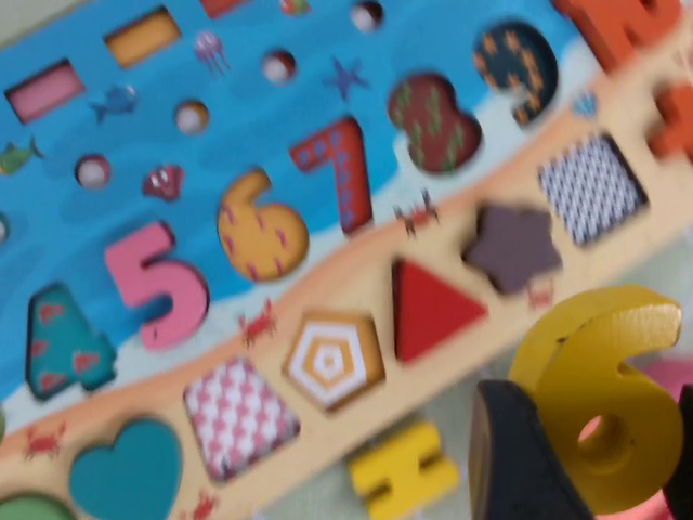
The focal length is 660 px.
Give the depth of the spot at pixel (300,66) relative to the camera. Answer in inches.
Answer:
About 9.3 in.
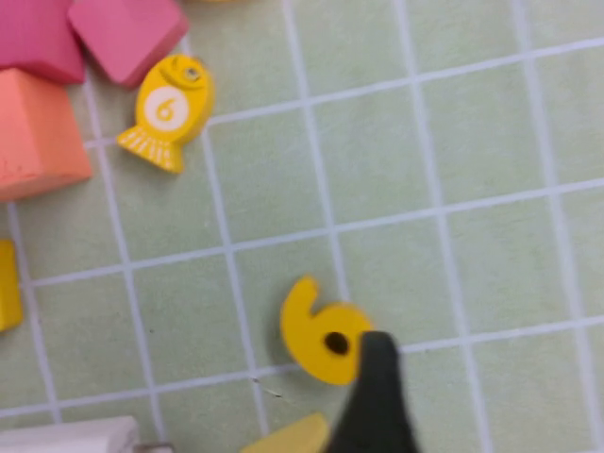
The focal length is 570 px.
Give the depth of the spot at pixel (360,407) relative to the camera. Answer in inches.
Answer:
About 3.3 in.
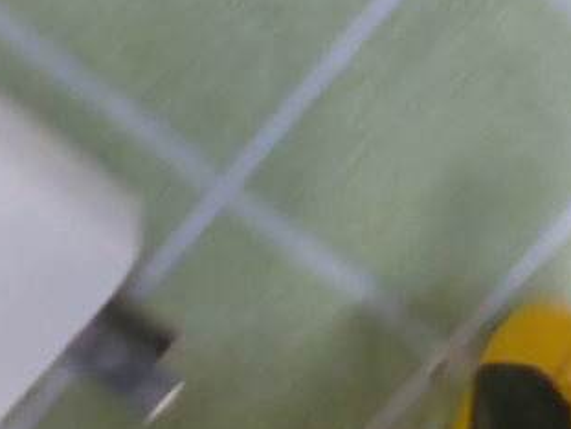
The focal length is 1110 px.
Give the depth of the spot at pixel (318,160) relative to the camera. Answer in inches.
Answer:
About 5.4 in.
